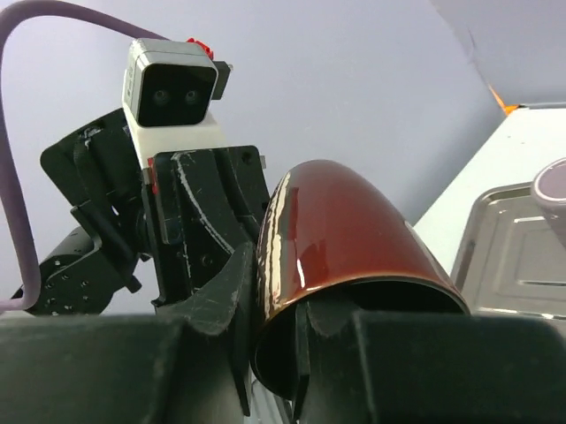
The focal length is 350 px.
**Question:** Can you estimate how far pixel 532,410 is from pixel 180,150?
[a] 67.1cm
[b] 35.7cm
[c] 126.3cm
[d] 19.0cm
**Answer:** d

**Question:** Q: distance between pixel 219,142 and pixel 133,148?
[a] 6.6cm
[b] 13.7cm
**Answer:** a

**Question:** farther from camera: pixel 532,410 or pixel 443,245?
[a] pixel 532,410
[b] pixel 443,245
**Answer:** b

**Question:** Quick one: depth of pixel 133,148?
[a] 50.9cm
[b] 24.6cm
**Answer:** b

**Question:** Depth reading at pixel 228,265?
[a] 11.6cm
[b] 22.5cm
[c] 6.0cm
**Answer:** a

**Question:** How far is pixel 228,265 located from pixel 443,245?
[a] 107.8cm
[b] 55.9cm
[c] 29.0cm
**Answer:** b

